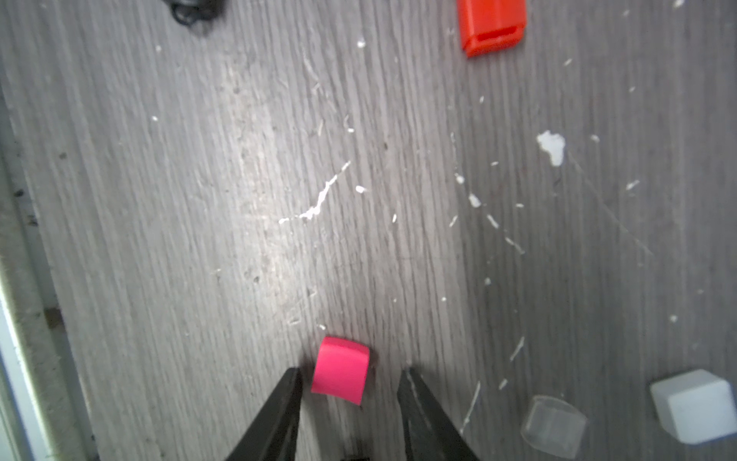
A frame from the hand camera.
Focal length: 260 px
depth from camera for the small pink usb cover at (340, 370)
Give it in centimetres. Roughly 8.9 cm.
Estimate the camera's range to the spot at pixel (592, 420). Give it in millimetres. Roughly 90 mm.
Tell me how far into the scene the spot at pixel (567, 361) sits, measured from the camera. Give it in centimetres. Roughly 8.9 cm.
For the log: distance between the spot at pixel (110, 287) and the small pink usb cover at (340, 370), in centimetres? Roughly 9.5 cm.
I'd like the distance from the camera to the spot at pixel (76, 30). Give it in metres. Roughly 0.092 m.
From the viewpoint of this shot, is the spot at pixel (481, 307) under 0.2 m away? Yep.
